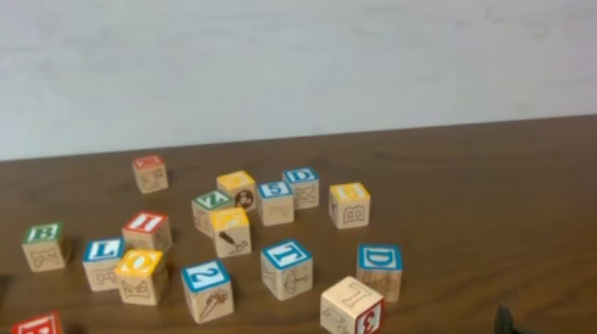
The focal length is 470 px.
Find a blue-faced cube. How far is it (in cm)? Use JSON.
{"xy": [286, 261], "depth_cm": 34.6}
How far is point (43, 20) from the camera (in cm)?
53.4
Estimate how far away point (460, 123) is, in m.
0.628
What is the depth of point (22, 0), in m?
0.522
